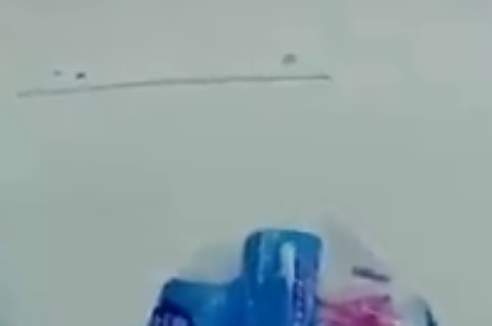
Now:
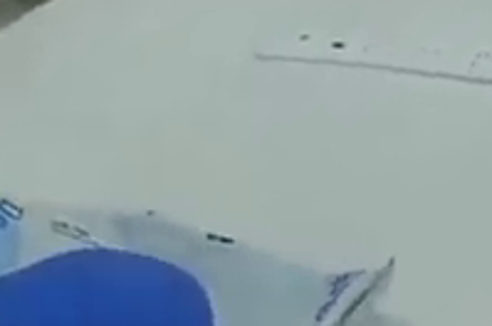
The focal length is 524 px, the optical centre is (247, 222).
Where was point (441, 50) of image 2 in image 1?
[162, 64]
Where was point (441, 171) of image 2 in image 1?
[150, 148]
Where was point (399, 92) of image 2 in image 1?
[125, 101]
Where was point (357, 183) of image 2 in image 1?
[89, 168]
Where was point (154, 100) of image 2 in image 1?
out of view
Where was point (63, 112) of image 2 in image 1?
out of view
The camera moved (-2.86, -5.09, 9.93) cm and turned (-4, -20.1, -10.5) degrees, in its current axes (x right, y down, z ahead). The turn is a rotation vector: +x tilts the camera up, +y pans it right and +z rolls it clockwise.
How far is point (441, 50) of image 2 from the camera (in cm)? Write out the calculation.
In image 1: (162, 64)
Lens distortion: too large to triangulate
Estimated depth ≈ 35.7 cm
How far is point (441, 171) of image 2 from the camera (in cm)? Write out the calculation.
In image 1: (150, 148)
Lens distortion: too large to triangulate
Estimated depth ≈ 25.6 cm
